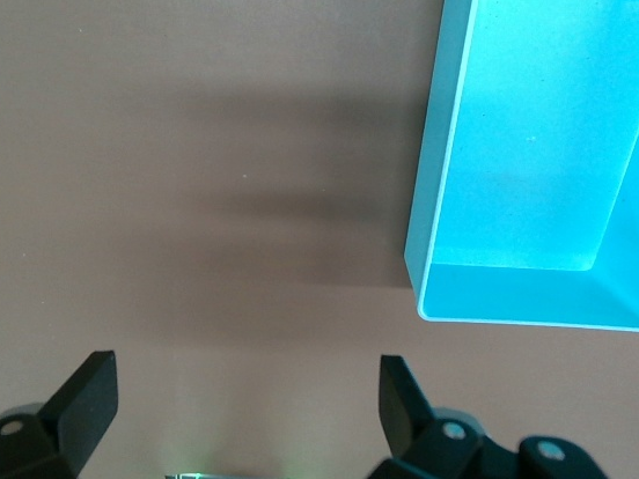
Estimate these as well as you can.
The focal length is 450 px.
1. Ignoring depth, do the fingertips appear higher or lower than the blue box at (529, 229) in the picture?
lower
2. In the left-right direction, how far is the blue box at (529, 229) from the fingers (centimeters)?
29.3 centimeters to the right
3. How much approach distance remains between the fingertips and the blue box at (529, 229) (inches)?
13.2 inches
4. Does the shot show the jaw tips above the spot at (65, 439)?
yes
